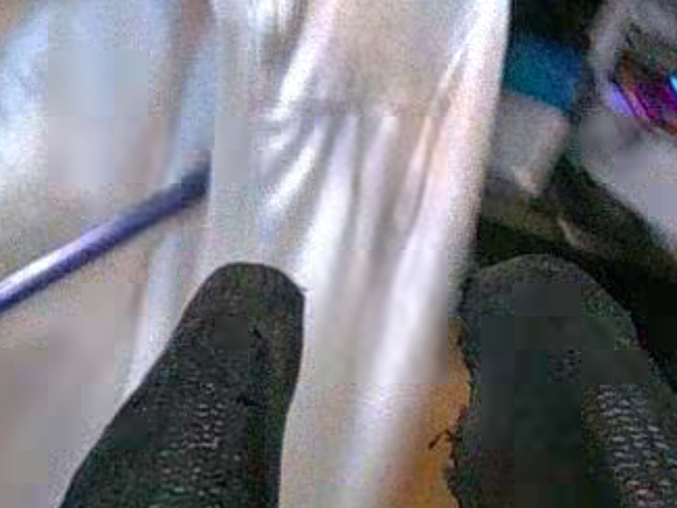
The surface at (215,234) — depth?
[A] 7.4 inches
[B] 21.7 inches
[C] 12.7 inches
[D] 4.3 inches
A
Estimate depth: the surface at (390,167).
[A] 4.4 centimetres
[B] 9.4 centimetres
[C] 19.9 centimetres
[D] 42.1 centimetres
C
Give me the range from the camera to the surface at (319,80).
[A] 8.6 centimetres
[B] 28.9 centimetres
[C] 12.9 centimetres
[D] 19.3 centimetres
D
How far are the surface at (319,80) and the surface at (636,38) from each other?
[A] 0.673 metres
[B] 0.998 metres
B
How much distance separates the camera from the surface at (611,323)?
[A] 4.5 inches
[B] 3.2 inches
B
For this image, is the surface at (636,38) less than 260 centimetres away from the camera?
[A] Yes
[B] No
A
